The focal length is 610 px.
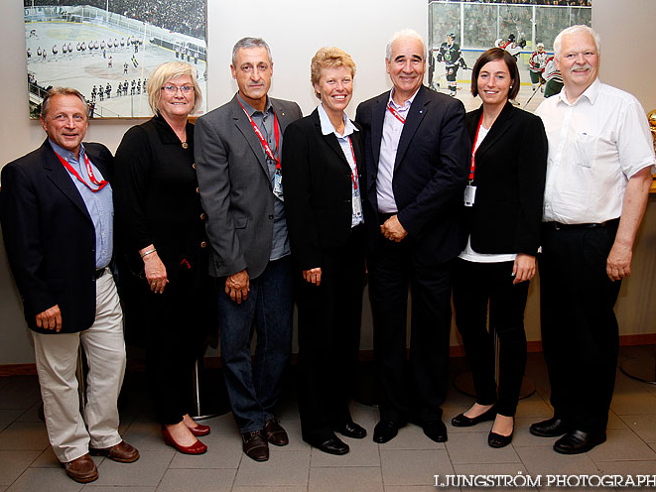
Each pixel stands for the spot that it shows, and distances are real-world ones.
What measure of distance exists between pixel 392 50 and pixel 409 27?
112 centimetres

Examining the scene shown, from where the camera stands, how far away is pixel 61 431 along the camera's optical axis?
8.88 feet

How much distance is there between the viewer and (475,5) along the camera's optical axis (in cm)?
383

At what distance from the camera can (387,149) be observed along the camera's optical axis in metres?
2.88

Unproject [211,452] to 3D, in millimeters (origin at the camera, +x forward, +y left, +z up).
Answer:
(2921, 554, -987)

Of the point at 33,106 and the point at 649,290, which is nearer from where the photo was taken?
the point at 33,106

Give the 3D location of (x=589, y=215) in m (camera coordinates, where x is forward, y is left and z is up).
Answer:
(2.72, -1.16, 0.13)

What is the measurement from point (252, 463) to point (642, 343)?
306 centimetres

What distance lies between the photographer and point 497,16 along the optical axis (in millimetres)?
3860

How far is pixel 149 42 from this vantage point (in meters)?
3.63

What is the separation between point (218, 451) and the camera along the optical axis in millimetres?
2929

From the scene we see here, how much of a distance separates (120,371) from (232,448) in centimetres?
65

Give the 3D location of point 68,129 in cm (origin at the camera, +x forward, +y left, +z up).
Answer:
(258, 109, 49)

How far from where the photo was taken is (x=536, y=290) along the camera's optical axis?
4.24m

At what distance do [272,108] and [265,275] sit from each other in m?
0.79

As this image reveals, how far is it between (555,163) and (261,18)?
6.59ft

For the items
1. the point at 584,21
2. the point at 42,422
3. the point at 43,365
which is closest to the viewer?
the point at 43,365

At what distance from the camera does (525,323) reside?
4.27 m

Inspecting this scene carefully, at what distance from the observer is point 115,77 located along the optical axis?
144 inches

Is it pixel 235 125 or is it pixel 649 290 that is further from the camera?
pixel 649 290

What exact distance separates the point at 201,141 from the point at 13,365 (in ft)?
7.70

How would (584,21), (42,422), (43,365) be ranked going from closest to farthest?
1. (43,365)
2. (42,422)
3. (584,21)

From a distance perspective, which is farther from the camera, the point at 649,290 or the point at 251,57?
the point at 649,290
